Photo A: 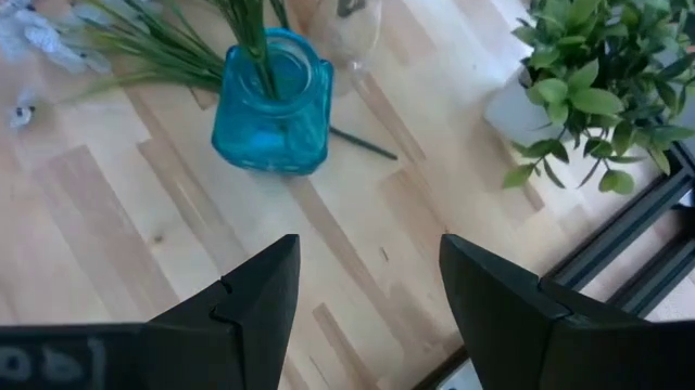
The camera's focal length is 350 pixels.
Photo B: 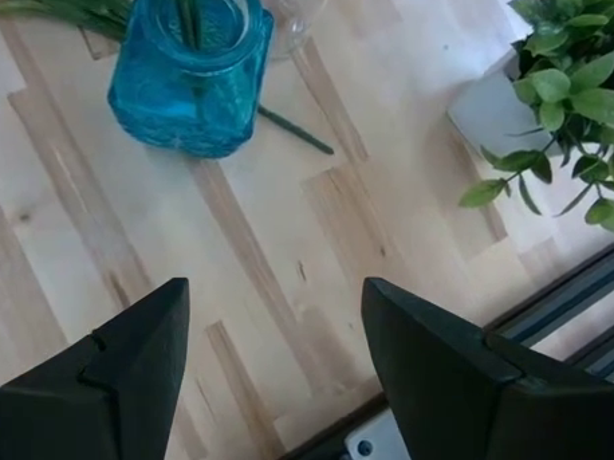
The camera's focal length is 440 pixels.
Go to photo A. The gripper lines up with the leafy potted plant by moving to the right.
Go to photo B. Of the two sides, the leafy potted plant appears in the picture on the right.
